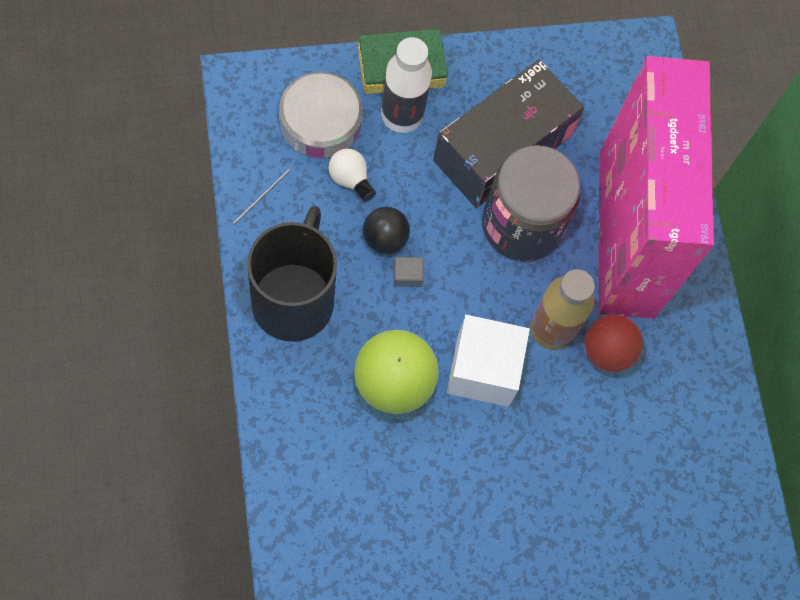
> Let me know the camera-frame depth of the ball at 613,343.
129 centimeters.
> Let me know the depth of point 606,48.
145 centimeters.
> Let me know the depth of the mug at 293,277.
134 centimeters.
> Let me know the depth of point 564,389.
132 centimeters.
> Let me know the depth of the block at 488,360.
126 centimeters.
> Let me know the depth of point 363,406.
130 centimeters.
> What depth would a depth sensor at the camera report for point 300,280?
134 centimeters.
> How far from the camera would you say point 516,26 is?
229 centimeters.
